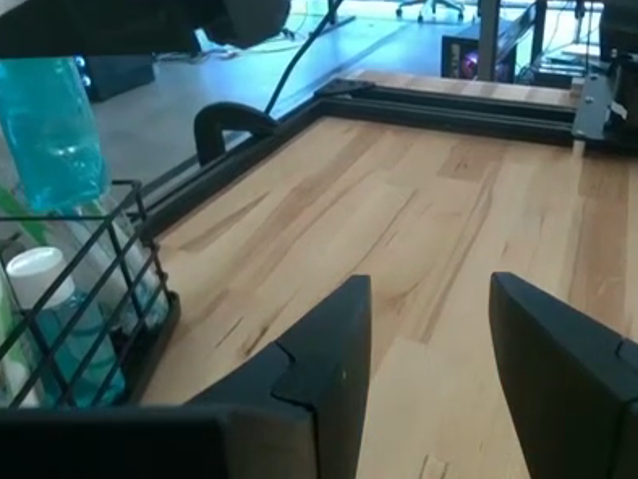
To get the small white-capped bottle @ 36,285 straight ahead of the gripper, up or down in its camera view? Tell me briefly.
Down, in its own frame.
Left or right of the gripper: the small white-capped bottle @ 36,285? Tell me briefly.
Confirmed: left.
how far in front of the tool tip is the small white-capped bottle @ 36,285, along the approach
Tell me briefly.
It's 10cm.
